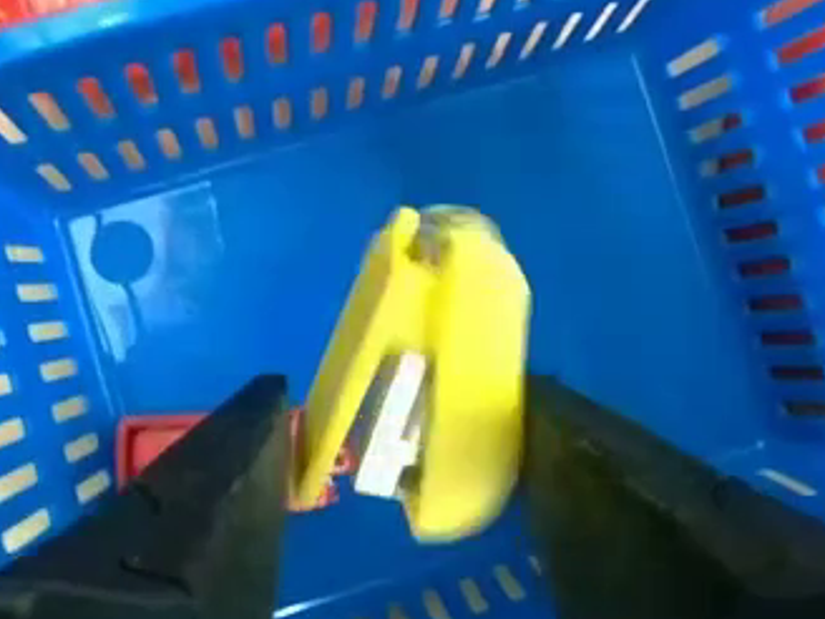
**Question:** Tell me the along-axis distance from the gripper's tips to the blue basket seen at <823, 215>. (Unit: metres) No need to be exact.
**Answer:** approximately 0.04 metres

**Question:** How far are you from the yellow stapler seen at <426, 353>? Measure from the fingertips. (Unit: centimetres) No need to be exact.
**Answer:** approximately 1 centimetre

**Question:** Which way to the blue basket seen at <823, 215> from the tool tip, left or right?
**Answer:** right

